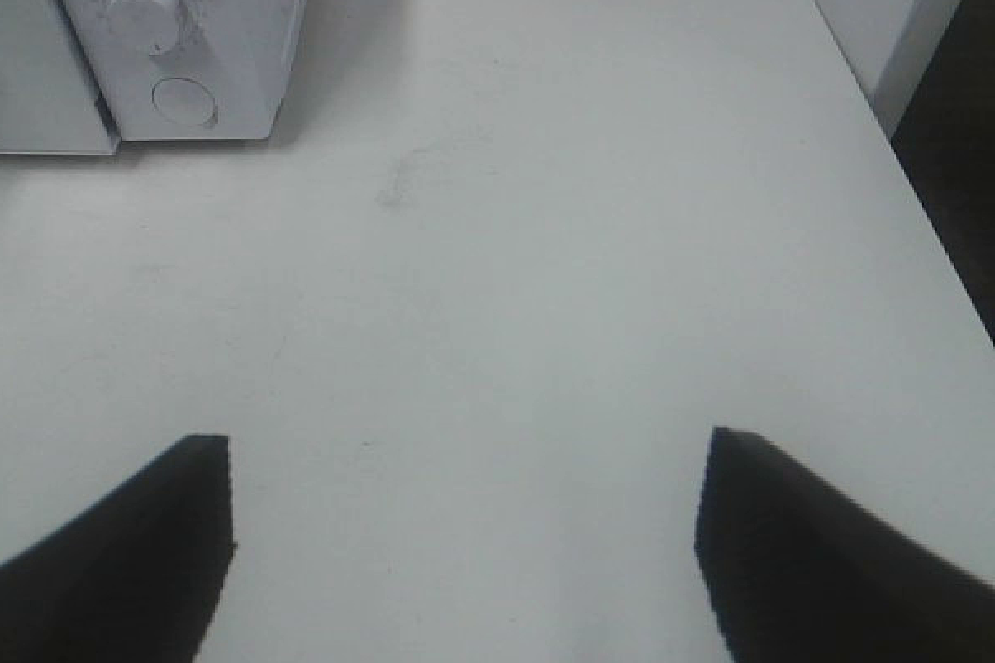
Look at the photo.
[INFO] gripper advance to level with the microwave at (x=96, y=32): 38.7 centimetres.
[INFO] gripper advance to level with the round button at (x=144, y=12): 36.2 centimetres.
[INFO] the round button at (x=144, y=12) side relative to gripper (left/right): Left.
